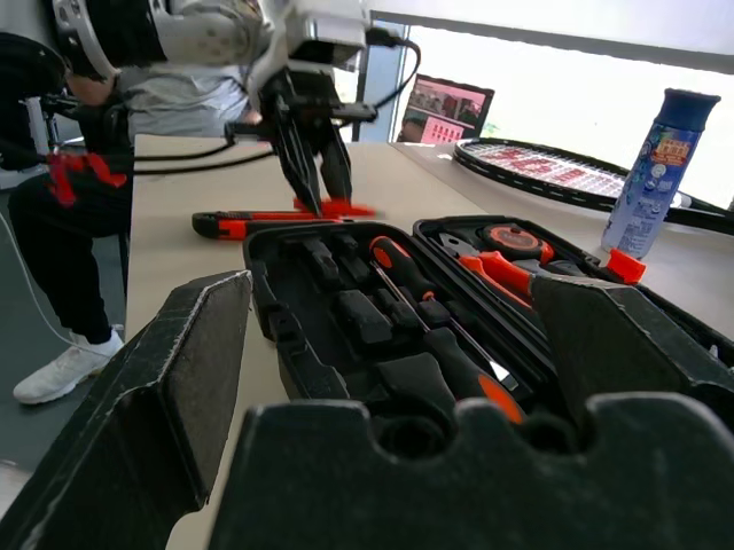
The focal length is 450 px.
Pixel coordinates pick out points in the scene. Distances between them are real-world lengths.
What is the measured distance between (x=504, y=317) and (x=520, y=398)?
0.06 m

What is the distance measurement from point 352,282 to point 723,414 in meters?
0.28

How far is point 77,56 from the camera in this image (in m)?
0.32

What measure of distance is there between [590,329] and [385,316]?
21.2 centimetres

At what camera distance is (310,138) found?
0.37 m

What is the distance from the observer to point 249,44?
34.4 cm

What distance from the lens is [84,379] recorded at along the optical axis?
4.055 feet

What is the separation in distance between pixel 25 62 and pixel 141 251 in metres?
0.14

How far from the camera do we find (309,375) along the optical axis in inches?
9.03

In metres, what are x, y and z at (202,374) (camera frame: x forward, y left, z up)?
(0.070, 0.024, -0.016)

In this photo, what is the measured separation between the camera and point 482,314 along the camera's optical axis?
29.1cm

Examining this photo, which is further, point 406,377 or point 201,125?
point 201,125

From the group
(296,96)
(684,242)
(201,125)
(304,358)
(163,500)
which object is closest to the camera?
(163,500)

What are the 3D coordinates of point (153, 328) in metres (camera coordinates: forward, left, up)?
(0.068, 0.031, -0.009)

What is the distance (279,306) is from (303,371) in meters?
0.05

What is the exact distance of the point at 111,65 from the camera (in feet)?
1.09

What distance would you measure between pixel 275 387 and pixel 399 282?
0.419 feet

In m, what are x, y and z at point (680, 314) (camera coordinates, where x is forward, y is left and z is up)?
(0.277, -0.198, -0.029)

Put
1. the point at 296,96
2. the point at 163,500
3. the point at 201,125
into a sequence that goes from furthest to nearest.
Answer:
1. the point at 201,125
2. the point at 296,96
3. the point at 163,500

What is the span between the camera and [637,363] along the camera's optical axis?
0.07 m

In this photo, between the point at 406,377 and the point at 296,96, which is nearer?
the point at 406,377

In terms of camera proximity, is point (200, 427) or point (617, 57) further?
point (617, 57)

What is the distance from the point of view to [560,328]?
90 mm
